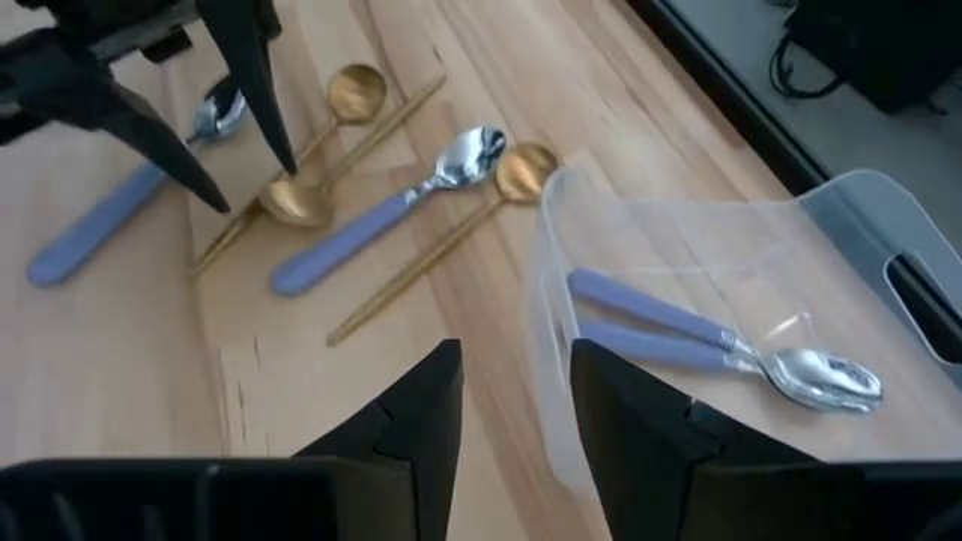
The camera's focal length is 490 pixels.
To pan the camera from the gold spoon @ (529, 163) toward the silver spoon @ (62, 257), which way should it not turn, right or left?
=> Right
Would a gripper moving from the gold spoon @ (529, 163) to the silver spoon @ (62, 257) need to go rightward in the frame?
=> No
